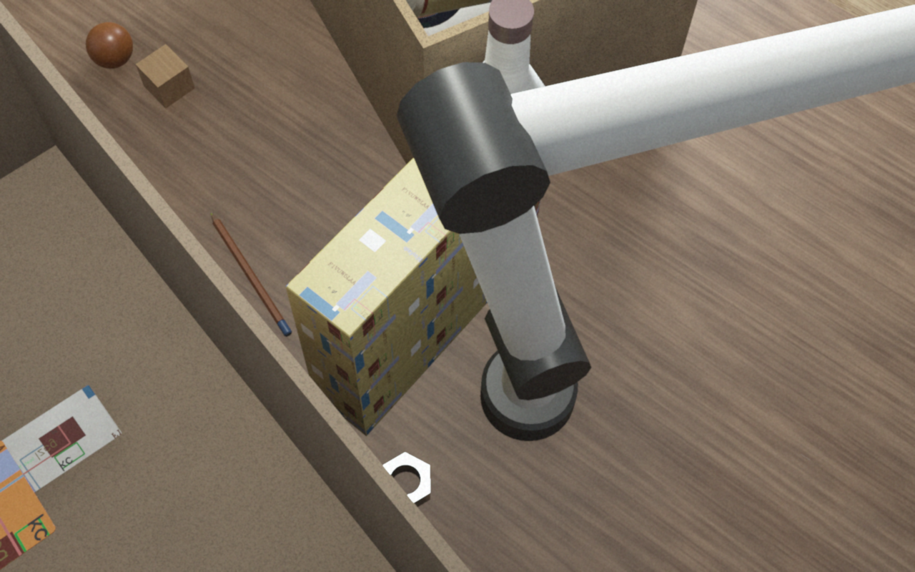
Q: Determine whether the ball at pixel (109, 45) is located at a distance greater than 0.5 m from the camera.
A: Yes
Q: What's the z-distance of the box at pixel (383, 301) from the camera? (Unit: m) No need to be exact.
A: 0.81 m
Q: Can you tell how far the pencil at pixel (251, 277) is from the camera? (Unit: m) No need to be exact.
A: 1.04 m
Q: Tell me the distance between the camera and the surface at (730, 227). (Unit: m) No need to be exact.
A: 1.08 m
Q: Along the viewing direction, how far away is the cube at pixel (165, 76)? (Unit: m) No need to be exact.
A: 1.10 m
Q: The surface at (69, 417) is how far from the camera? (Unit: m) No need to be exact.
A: 0.94 m
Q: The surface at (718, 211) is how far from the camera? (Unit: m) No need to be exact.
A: 1.08 m
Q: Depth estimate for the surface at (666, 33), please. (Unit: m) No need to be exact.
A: 1.05 m
